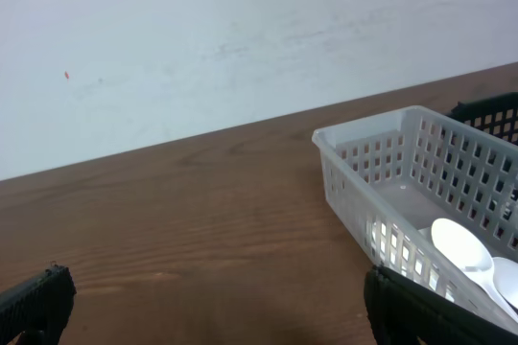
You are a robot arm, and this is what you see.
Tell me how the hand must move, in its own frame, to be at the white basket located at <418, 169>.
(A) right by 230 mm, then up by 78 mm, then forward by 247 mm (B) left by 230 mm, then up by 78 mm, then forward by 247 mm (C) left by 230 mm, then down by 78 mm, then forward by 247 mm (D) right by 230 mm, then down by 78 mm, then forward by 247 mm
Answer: D
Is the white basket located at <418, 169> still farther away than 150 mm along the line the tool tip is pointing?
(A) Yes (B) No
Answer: A
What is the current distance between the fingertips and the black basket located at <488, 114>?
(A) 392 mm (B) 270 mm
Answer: A
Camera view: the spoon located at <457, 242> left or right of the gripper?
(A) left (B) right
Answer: B
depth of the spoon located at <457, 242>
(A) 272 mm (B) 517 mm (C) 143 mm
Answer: A
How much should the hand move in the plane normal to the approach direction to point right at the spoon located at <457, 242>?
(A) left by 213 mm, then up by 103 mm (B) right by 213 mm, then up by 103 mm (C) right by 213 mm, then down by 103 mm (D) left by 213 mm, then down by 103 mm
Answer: C
